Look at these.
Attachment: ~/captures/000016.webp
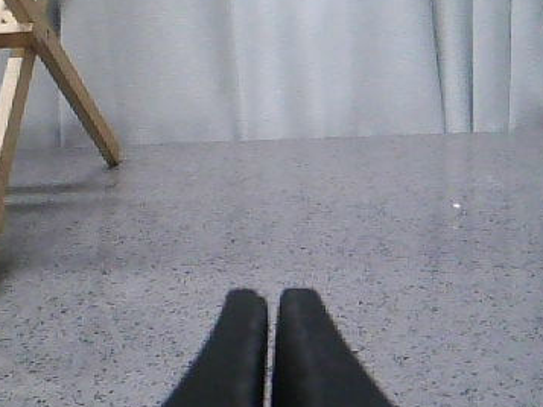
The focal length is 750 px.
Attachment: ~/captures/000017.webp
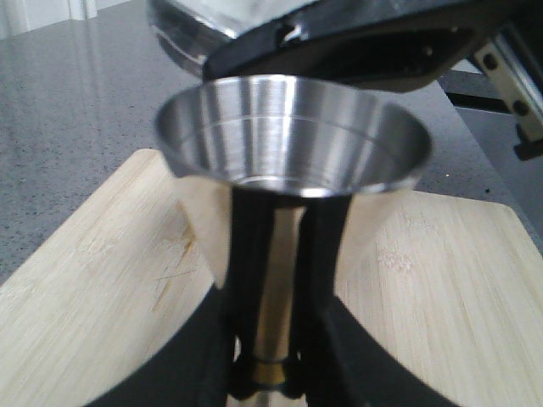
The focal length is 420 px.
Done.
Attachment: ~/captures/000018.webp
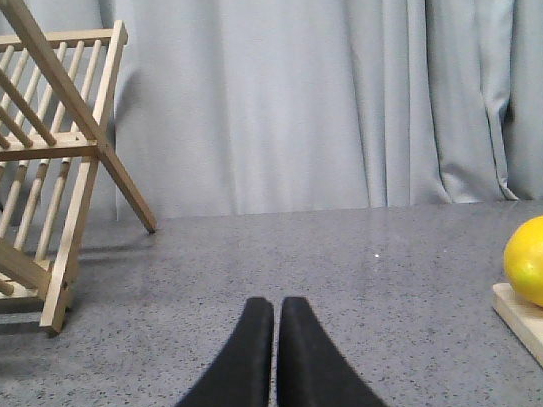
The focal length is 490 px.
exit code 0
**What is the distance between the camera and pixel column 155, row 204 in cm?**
73.1 cm

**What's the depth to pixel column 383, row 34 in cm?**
65.4 cm

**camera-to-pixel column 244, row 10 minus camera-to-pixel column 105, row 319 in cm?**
25.2 cm

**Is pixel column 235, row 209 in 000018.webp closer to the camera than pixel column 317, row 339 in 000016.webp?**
no

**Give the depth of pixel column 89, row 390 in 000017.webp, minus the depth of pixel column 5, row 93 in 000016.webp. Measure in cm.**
-31.1 cm

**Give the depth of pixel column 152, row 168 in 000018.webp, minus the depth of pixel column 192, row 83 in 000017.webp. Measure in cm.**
19.3 cm

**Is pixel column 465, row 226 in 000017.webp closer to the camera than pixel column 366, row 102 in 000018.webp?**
yes

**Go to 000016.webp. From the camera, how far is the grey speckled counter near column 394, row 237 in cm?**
47.7 cm

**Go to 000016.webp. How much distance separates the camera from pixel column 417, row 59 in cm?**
69.0 cm

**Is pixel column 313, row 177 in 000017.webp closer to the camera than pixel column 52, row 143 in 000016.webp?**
yes

